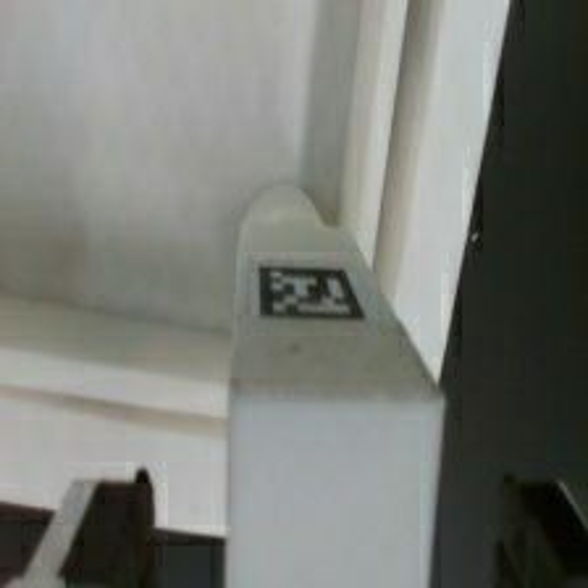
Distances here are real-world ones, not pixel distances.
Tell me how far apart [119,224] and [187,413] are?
46 mm

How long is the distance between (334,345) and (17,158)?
0.409 feet

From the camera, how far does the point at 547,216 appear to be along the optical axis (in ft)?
0.561

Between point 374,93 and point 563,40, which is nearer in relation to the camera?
point 374,93

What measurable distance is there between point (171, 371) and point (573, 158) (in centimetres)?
16.2

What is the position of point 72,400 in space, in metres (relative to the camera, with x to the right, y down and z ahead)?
(-0.069, 0.019, 0.127)

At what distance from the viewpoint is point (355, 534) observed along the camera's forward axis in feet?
0.200

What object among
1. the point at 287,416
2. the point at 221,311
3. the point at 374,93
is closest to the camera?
the point at 287,416

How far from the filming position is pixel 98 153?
0.141 m

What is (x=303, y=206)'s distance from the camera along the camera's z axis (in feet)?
0.484

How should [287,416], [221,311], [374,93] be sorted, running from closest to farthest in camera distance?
1. [287,416]
2. [374,93]
3. [221,311]

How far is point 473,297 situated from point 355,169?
0.225 feet

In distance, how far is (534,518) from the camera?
0.245 feet

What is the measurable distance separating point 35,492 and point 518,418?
18.8 centimetres

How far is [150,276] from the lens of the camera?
15.0 cm

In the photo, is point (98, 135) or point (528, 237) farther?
point (528, 237)

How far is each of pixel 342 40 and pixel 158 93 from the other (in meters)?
0.064

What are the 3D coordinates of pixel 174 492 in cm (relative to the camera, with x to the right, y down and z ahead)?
(-4.0, 3.7, 13.6)

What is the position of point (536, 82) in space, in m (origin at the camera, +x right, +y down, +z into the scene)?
(0.092, -0.045, 0.160)

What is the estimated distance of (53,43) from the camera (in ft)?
0.440

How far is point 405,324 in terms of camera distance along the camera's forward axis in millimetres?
137

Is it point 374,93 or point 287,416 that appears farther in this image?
point 374,93

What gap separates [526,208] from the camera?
0.169 meters
